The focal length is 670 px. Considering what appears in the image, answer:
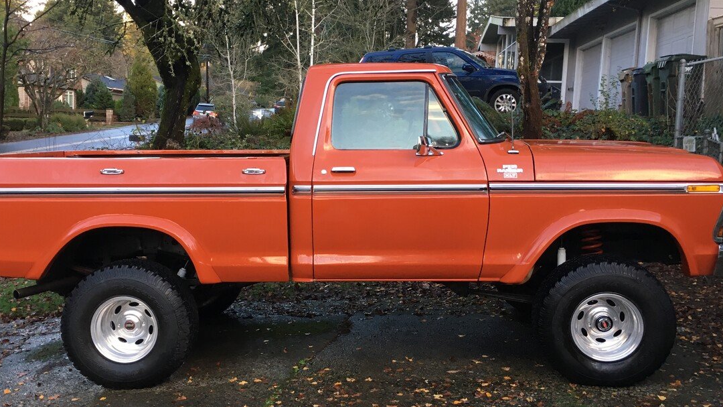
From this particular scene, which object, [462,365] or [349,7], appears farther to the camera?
[349,7]

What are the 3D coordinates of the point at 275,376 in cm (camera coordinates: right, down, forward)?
(-62, 124, 482)

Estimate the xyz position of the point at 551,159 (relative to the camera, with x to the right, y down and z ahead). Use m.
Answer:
(1.27, -0.30, 4.57)

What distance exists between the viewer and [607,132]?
37.2 ft

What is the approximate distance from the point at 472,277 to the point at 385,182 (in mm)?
898

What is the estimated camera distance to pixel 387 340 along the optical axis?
5610mm

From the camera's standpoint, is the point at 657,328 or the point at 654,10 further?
the point at 654,10

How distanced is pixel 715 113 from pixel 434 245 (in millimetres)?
7848

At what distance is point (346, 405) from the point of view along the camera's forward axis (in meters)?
4.30

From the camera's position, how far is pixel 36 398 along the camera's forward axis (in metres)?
4.50

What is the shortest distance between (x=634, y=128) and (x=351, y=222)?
26.2 ft

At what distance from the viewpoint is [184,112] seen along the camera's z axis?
533 inches

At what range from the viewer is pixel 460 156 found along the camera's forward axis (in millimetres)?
4596

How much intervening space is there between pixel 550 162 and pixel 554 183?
150 mm

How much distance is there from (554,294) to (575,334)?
320 mm

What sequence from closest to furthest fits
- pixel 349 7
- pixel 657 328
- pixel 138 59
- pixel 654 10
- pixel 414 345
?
pixel 657 328
pixel 414 345
pixel 654 10
pixel 349 7
pixel 138 59

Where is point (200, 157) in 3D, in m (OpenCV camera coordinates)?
(-1.16, -0.33, 4.84)

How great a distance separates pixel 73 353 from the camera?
14.9 feet

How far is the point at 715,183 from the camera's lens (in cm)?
447

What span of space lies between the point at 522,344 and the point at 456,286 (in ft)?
3.03

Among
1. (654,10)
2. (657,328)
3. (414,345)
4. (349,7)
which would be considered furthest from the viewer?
(349,7)

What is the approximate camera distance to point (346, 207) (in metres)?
4.55

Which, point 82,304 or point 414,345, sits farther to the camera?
point 414,345
